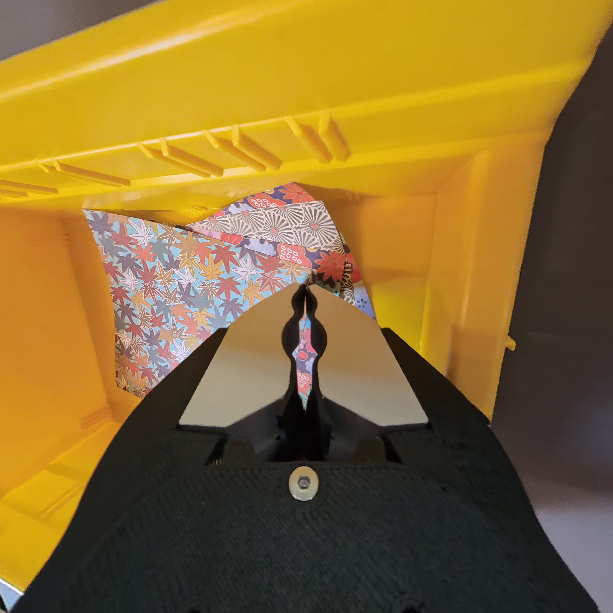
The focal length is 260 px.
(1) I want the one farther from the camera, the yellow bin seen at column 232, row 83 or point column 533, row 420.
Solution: point column 533, row 420
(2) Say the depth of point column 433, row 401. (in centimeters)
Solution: 6.9
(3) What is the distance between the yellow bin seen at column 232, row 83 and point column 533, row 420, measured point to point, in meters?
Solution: 0.183
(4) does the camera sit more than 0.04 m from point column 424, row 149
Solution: Yes.
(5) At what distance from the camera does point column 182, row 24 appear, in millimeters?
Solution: 38
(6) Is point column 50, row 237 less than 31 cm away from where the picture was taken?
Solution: Yes.
